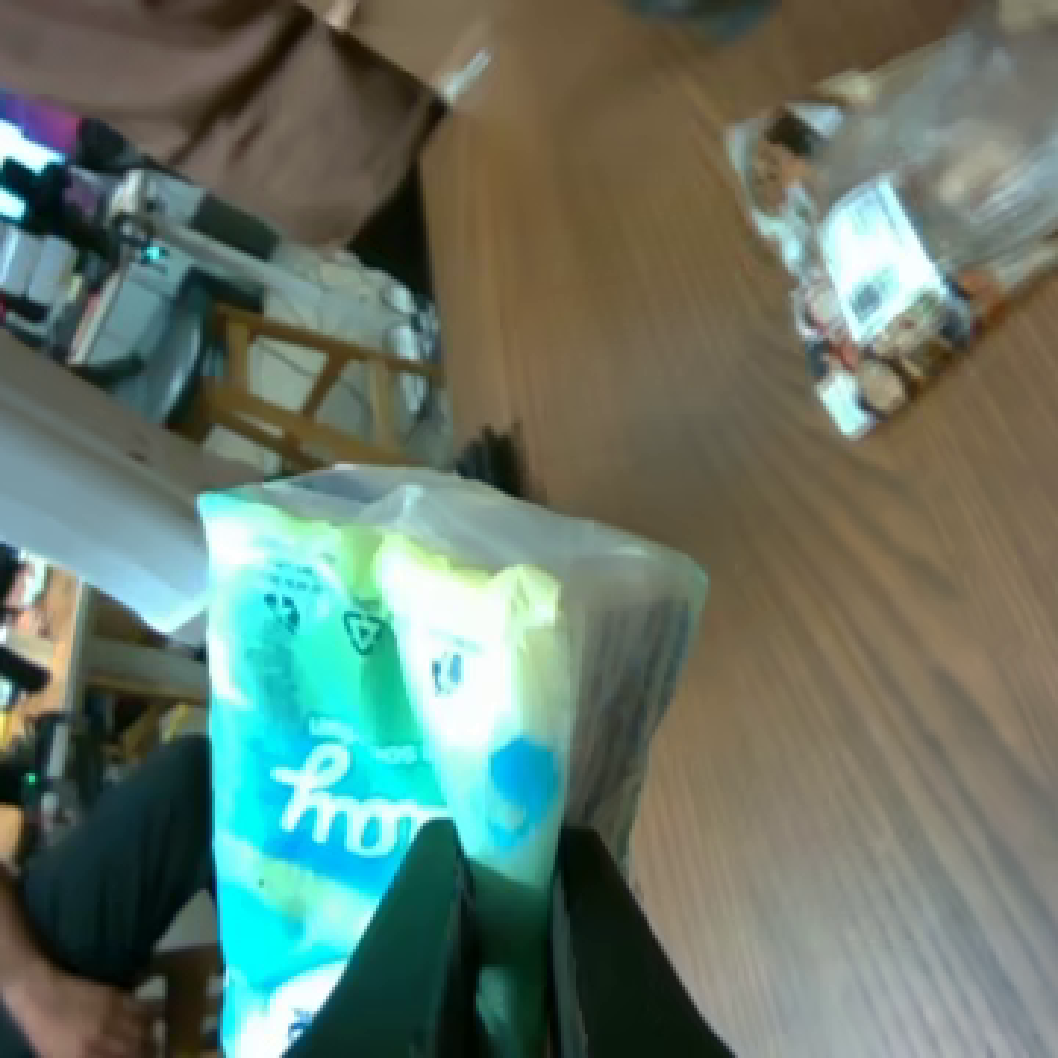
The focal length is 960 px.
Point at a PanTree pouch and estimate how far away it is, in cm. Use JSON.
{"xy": [451, 630], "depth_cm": 8.3}
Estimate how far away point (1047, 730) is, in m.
0.28
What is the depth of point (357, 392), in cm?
214.2
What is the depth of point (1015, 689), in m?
0.29
